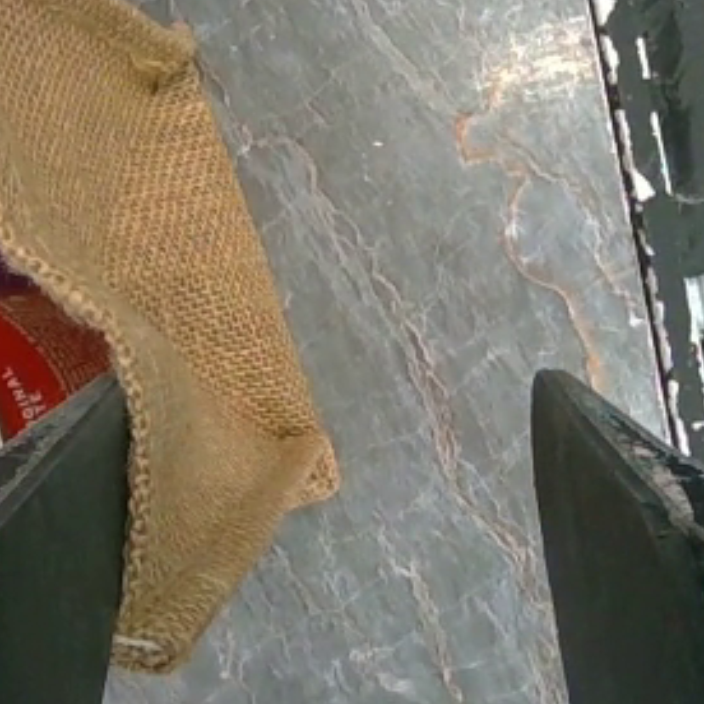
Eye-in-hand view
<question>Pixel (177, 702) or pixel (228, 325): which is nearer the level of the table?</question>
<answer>It's pixel (177, 702).</answer>
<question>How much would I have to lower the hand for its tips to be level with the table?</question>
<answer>The drop is 5.0 in.</answer>
